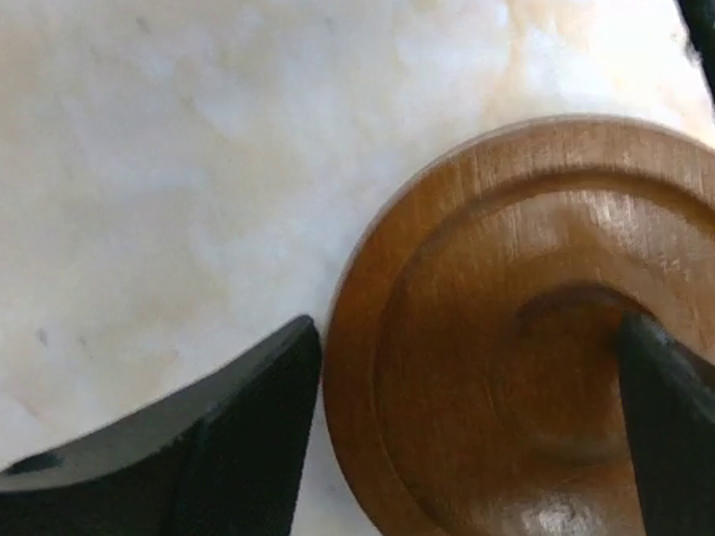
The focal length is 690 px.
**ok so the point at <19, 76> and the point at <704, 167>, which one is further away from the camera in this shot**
The point at <19, 76>.

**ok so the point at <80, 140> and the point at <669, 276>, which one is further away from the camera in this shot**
The point at <80, 140>.

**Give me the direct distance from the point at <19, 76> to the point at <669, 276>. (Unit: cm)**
14.5 cm.

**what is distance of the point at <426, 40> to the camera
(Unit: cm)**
14.6 cm.

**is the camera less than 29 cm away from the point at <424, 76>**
Yes.

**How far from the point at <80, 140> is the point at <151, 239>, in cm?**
2.6 cm.

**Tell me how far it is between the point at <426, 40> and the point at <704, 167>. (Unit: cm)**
6.4 cm.

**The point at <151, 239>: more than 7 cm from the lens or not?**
Yes.

